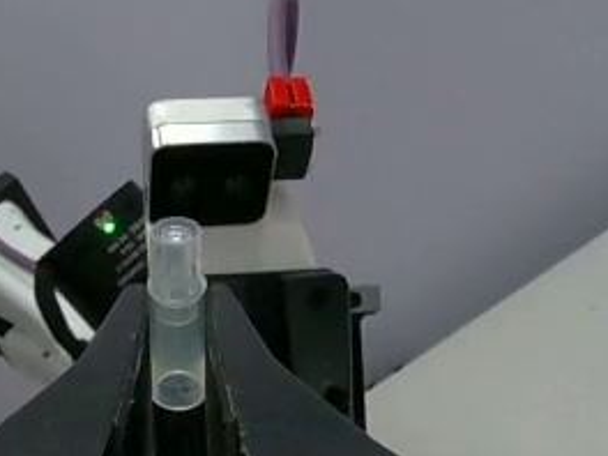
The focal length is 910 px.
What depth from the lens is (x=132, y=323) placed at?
12.6 cm

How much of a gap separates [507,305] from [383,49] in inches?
9.84

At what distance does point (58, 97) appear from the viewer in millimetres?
751

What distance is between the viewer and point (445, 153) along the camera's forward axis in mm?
840

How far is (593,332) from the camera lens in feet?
2.423

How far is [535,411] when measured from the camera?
2.311 feet

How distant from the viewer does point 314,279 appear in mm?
299

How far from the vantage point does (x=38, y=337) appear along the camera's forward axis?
60.0 cm

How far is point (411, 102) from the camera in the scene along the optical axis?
81.8 cm

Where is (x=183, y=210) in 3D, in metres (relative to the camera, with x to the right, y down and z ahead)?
(-0.041, -0.006, 0.306)

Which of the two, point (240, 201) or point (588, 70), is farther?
point (588, 70)

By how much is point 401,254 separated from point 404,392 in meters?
0.129

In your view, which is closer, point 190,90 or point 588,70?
point 190,90

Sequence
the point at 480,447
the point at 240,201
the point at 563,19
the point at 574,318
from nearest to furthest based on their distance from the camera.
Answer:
the point at 240,201
the point at 480,447
the point at 574,318
the point at 563,19

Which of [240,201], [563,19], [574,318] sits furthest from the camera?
[563,19]

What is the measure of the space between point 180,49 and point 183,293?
646mm

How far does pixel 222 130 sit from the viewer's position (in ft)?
0.950

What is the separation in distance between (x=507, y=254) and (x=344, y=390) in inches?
24.50

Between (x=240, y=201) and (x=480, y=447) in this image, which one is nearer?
(x=240, y=201)

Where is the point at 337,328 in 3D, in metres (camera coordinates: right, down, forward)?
(0.010, 0.032, 0.296)

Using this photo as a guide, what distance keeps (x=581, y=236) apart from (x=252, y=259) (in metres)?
0.641

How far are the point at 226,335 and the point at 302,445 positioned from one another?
3.7 centimetres

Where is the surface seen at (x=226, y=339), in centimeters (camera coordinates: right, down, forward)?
(-1.0, 1.4, 11.9)
